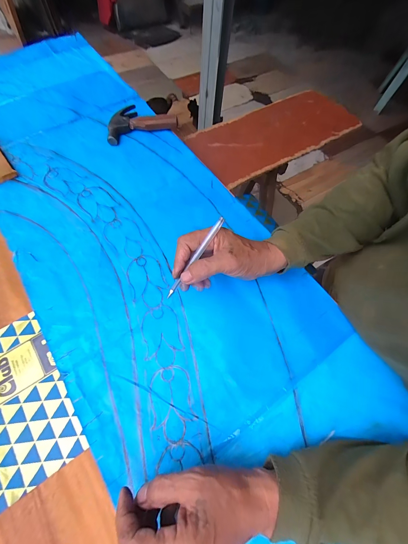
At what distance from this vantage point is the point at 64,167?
19.57 inches

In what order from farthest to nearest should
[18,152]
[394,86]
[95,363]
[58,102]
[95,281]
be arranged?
[394,86]
[58,102]
[18,152]
[95,281]
[95,363]

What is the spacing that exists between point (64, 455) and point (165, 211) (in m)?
0.40

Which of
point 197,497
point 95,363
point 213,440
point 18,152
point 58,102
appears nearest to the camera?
point 197,497

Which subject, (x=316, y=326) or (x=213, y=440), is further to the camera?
(x=316, y=326)

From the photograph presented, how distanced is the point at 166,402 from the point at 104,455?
93 millimetres

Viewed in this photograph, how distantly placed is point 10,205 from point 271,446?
0.59 meters

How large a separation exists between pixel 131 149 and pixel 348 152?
6.971 ft

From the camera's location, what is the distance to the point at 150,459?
30.0 cm

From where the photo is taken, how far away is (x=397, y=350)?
0.917 ft

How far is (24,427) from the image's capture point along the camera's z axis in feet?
1.01

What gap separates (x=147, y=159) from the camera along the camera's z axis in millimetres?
519

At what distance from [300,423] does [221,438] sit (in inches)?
4.23

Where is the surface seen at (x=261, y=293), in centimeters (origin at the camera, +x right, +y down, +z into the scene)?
(9.6, 3.6, 39.8)

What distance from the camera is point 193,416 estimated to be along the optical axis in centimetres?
32.1

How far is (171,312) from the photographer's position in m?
0.38

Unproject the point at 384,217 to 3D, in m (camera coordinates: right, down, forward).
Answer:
(0.252, -0.076, 0.333)

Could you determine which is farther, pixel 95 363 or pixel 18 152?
pixel 18 152

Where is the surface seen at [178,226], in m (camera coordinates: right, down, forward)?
(-0.047, -0.085, 0.450)

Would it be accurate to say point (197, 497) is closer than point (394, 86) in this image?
Yes

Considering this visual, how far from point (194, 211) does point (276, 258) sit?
0.679 feet

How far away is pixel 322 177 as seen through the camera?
1.80 m

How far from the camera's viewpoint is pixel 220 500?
0.23 meters
